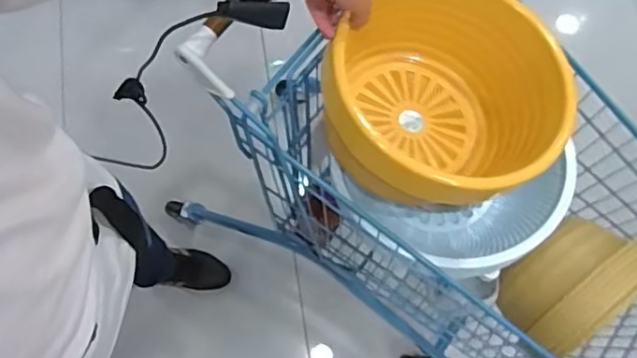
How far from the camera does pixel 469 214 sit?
1.005 meters

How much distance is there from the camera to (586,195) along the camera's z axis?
1.152 meters

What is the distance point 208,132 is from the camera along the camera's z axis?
1494mm

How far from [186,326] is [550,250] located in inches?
33.58

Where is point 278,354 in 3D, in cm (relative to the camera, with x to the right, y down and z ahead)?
(-10.6, 43.1, 147.4)

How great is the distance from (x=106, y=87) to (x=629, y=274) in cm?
131.3

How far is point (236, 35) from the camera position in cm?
140.4

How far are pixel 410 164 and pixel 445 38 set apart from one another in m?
0.258

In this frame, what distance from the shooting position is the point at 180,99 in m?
1.462

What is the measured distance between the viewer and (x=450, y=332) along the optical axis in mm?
1072

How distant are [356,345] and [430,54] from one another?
87.1 centimetres

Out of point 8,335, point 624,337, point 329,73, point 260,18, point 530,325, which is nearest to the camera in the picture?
point 8,335

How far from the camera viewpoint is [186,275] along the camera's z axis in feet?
4.681

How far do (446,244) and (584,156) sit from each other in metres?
0.301

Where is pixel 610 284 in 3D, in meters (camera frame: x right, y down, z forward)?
(0.416, 0.153, 0.964)

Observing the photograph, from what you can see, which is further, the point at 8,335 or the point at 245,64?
the point at 245,64

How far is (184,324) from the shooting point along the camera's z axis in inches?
57.18

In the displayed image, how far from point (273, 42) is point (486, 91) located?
25.40 inches

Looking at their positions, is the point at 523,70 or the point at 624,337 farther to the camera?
the point at 624,337

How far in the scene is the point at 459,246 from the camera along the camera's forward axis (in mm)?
991

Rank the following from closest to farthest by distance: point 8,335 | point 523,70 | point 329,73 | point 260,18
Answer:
1. point 8,335
2. point 260,18
3. point 329,73
4. point 523,70

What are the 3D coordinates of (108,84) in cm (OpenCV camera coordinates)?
(-61.0, -27.5, 162.4)
